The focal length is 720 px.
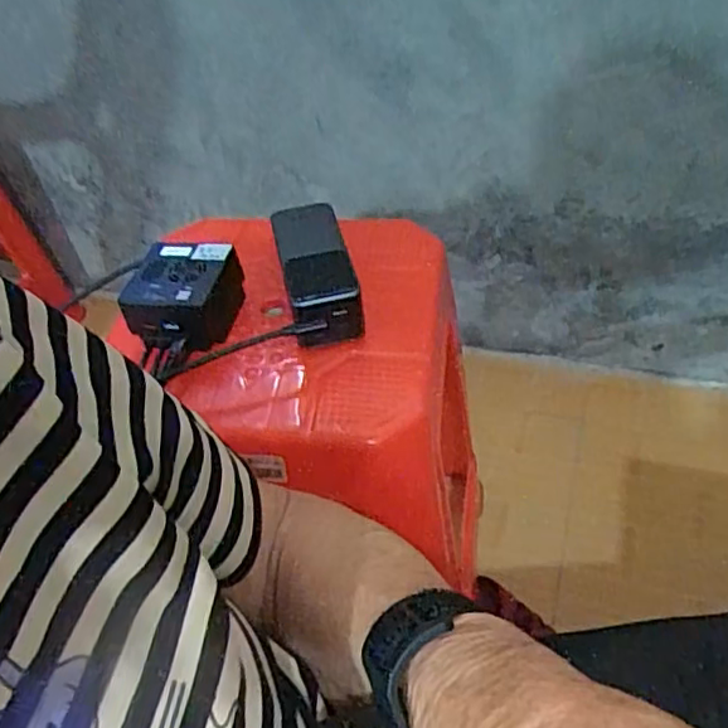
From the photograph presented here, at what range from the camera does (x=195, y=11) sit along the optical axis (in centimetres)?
105.2

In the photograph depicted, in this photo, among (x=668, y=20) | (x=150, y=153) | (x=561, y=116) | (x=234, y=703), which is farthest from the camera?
(x=150, y=153)

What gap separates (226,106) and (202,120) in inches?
2.22

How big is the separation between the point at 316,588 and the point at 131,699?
107 millimetres

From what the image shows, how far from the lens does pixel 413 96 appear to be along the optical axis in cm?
102.2

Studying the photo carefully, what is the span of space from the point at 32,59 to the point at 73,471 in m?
1.17

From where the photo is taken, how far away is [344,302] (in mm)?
546

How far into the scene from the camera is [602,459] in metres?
1.08

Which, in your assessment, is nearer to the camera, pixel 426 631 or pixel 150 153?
pixel 426 631

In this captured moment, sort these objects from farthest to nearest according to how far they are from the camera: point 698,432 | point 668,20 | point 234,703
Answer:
point 698,432 > point 668,20 > point 234,703

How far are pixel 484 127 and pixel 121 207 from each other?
0.67 meters

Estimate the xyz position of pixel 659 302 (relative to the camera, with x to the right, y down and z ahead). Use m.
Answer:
(0.440, -0.091, 1.075)

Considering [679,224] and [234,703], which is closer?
[234,703]

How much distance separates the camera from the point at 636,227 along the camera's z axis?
101.2cm

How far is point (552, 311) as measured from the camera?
1158 millimetres

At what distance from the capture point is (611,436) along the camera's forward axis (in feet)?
3.62

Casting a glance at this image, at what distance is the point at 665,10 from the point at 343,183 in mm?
504

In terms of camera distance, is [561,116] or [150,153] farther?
[150,153]

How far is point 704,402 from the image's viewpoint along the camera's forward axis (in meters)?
1.12

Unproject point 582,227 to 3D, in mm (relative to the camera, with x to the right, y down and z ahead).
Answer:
(315, -197, 1041)

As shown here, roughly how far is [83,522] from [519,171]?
92.0cm

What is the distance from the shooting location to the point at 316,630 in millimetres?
303

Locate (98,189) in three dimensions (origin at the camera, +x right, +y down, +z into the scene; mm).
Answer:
(-473, -311, 1288)
